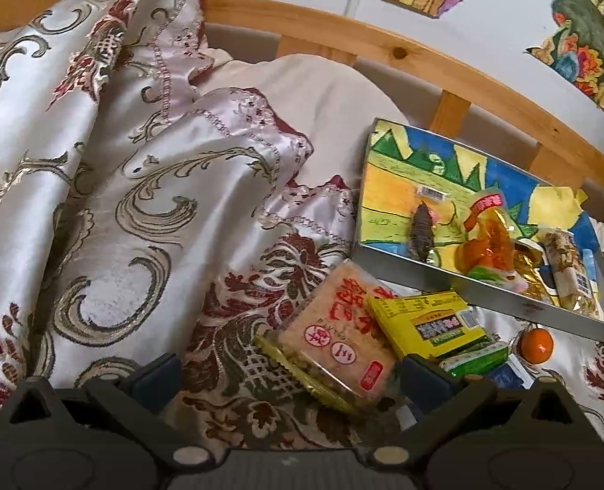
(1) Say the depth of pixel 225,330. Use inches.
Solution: About 7.8 inches
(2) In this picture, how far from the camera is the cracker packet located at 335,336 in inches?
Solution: About 7.9 inches
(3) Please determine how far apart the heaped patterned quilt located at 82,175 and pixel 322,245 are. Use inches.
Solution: About 8.6 inches
